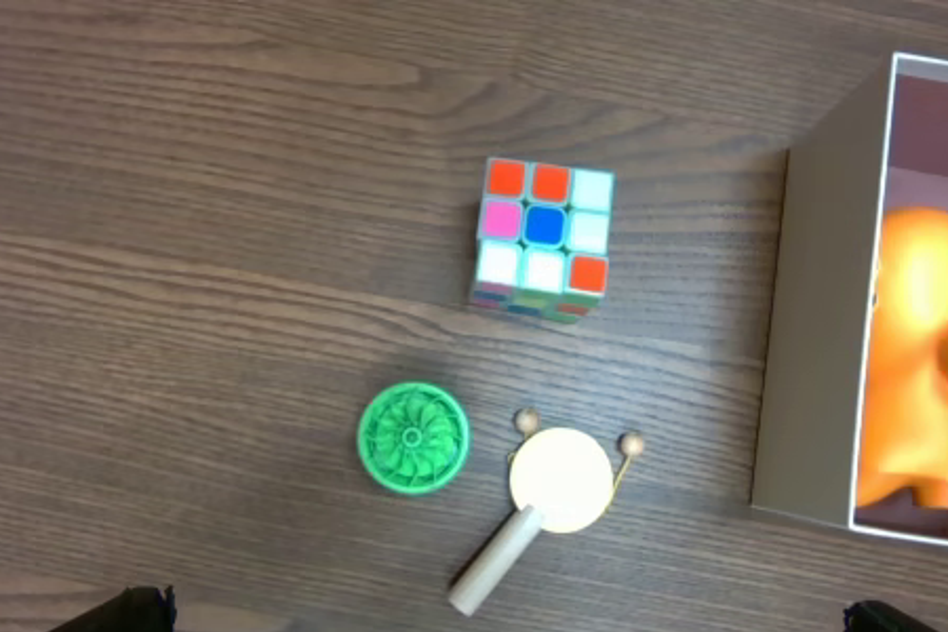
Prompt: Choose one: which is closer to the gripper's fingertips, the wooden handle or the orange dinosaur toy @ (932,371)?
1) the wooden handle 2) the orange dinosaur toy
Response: 1

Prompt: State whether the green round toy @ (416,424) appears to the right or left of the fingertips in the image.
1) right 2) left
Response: 2

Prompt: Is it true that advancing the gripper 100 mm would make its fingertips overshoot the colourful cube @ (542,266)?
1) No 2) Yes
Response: 1

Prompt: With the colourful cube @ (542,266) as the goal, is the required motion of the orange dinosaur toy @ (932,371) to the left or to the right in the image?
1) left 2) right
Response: 1

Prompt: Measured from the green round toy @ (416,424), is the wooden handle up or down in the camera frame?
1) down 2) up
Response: 1

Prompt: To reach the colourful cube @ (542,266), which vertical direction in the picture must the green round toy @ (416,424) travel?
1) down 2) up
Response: 2

